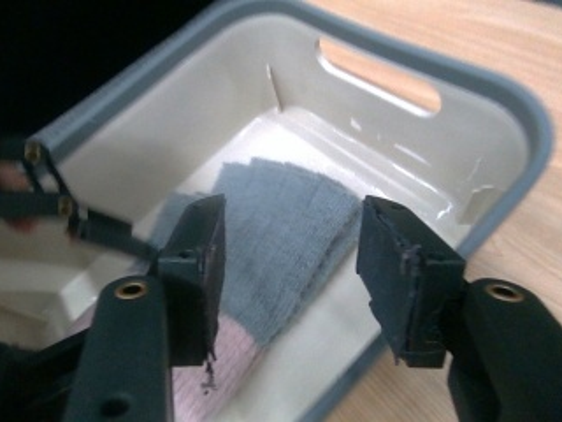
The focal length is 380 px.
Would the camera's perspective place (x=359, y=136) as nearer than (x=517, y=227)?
No

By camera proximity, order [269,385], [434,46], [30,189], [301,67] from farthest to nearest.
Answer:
1. [434,46]
2. [301,67]
3. [269,385]
4. [30,189]

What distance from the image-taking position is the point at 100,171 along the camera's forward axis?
0.23 m

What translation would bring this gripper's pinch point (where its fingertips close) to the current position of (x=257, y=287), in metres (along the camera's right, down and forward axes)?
(-0.014, 0.034, 0.091)

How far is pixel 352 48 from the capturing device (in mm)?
206

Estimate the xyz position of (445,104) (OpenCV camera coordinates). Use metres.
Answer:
(0.078, -0.051, 0.187)

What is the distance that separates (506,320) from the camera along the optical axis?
64 millimetres

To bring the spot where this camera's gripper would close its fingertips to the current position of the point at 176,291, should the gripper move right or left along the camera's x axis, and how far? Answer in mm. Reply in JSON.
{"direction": "left", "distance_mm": 22}

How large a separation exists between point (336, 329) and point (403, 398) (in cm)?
4.4

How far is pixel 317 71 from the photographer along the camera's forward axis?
0.24 meters

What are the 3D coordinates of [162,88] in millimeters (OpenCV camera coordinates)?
(-73, -75, 230)

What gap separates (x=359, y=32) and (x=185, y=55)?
0.344 feet

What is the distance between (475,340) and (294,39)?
215 millimetres

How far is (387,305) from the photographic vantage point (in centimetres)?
8.9

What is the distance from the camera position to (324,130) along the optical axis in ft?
0.90

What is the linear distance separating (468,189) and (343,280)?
0.08 metres

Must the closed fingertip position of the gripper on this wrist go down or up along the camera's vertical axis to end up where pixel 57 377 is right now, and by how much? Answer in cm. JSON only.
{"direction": "down", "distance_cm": 2.2}

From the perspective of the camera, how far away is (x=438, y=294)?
76mm

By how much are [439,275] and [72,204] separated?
0.426 ft

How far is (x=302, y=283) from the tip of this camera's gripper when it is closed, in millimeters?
99

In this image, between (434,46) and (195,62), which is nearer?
(195,62)

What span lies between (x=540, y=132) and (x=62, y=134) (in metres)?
0.23

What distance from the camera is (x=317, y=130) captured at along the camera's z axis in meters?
0.28

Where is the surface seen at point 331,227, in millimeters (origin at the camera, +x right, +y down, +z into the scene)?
(28, 9, 216)

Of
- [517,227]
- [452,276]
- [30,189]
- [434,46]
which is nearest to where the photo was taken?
[452,276]

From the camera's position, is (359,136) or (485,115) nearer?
(485,115)

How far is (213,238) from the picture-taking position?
8.4 cm
